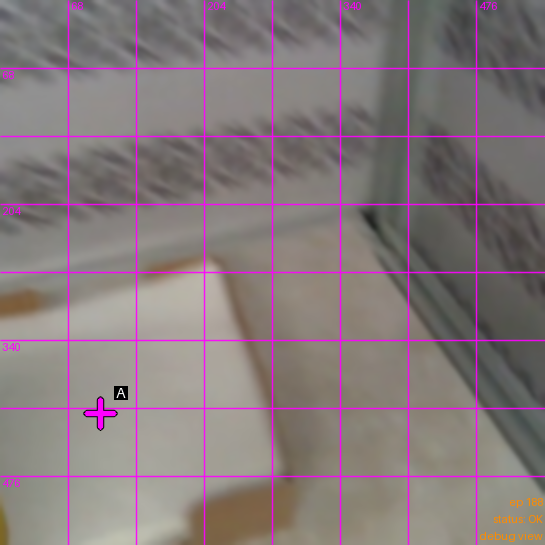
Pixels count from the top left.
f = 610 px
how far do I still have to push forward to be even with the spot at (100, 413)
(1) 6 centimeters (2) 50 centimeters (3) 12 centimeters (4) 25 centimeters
(4) 25 centimeters
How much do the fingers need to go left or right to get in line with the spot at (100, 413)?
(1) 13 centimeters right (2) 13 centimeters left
(2) 13 centimeters left
